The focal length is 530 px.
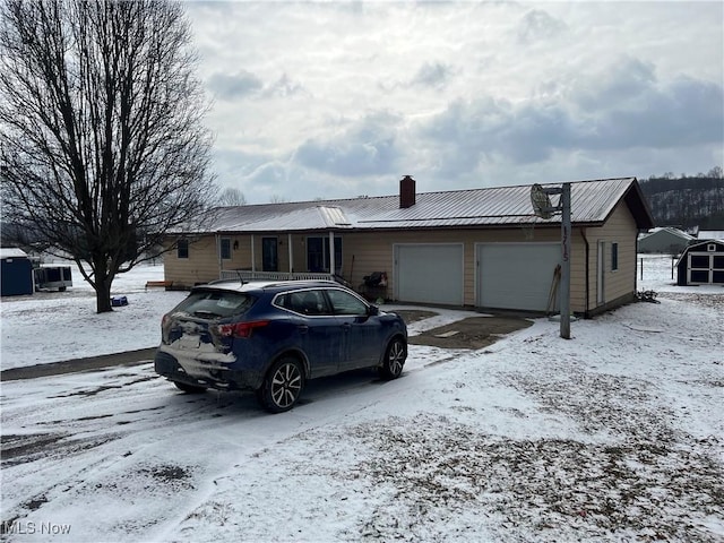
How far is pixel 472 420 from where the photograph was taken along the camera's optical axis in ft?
19.9

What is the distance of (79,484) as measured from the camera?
4.25 metres

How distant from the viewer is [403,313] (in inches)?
600

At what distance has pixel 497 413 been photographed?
6336 mm

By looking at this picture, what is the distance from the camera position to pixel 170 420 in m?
5.96

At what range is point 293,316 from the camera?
6.46 meters

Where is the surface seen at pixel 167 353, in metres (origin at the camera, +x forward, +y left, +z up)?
(6.34, 2.34, -0.99)

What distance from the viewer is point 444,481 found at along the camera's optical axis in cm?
446

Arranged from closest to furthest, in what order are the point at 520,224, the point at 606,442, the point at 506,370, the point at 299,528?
the point at 299,528
the point at 606,442
the point at 506,370
the point at 520,224

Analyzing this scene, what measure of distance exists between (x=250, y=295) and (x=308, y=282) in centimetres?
106

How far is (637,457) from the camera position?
203 inches

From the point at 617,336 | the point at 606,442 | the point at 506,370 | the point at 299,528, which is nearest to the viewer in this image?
the point at 299,528

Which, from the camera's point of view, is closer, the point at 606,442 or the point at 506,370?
the point at 606,442

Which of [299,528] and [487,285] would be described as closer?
[299,528]

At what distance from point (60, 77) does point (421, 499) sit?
14507mm

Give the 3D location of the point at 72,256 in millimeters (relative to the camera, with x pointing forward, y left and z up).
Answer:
(14883, 8183, 432)

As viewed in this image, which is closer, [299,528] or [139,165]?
[299,528]

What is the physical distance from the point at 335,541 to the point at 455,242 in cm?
1350

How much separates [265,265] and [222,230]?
2.25 m

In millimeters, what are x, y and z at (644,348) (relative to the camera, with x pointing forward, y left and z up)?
(10602, -5692, -1563)

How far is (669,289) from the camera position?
2427 centimetres

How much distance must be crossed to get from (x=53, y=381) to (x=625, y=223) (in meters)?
17.0

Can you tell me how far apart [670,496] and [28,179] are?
1489 centimetres
